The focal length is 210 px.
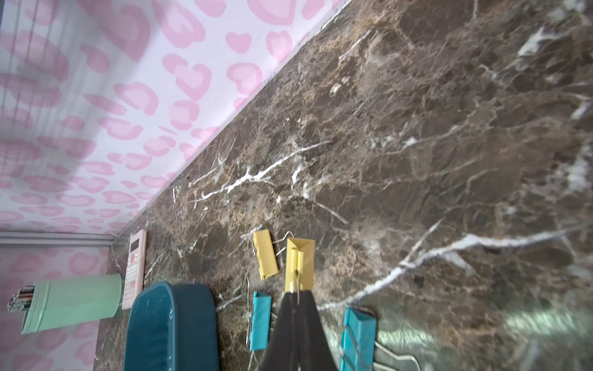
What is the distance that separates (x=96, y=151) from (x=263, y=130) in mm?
379

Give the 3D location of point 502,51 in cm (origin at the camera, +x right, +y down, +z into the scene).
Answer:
(16.0, -9.6, 15.9)

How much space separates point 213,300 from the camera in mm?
315

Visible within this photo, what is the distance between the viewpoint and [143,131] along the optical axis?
0.415 meters

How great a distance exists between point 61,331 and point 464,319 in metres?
0.973

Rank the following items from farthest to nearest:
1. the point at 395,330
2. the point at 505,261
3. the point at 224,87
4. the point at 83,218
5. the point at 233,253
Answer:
1. the point at 83,218
2. the point at 224,87
3. the point at 233,253
4. the point at 395,330
5. the point at 505,261

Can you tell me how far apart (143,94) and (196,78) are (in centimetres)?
9.5

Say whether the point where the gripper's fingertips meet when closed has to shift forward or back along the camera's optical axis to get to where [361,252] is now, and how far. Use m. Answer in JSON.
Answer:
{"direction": "forward", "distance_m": 0.099}

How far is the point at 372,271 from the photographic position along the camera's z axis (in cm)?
18.6

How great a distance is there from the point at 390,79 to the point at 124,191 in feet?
2.181

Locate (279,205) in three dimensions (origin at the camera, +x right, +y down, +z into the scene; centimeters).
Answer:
(-1.9, 2.3, 27.0)

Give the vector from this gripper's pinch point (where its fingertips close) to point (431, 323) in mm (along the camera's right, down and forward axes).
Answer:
(102, 44, 59)

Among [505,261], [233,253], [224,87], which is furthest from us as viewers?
[224,87]

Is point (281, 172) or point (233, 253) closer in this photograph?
point (281, 172)

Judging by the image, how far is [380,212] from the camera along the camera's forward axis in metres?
0.191

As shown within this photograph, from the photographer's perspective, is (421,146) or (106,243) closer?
(421,146)

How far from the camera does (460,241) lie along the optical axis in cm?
15.3

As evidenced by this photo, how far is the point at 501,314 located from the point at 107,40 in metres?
0.490

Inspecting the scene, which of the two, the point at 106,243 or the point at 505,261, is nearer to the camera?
the point at 505,261

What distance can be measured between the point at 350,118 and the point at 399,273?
0.151m

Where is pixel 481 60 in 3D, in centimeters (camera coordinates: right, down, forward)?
(15.0, -9.4, 16.6)

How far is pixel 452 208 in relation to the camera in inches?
6.28

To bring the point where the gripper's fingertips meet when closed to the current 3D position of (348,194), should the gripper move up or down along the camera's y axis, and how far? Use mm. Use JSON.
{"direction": "up", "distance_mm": 43}

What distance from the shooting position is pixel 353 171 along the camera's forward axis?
0.705 ft

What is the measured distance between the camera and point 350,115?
0.756 feet

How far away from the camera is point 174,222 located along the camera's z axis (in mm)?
451

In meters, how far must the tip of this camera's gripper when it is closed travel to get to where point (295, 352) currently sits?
0.030
